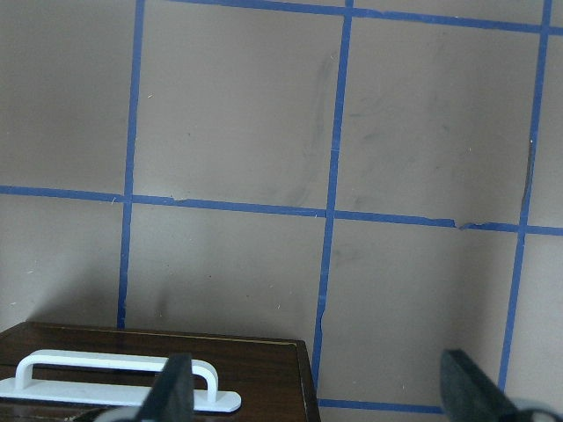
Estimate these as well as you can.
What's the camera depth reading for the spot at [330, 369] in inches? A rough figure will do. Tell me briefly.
The spot at [330, 369] appears at a camera distance of 20 inches.
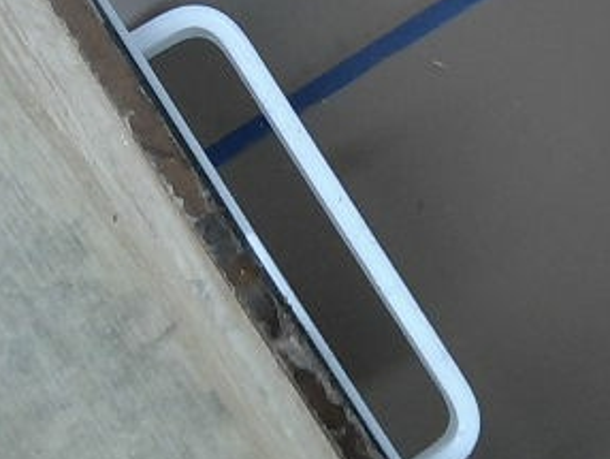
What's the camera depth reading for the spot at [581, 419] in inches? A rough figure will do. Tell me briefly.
The spot at [581, 419] appears at a camera distance of 17 inches.
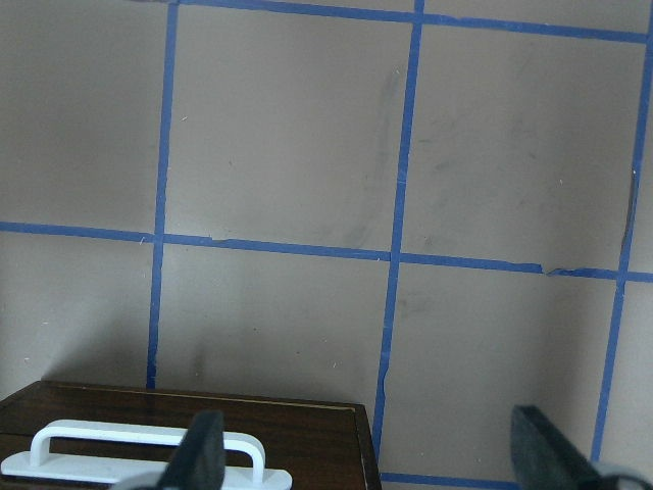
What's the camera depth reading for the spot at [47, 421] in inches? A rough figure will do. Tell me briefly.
The spot at [47, 421] appears at a camera distance of 16 inches.
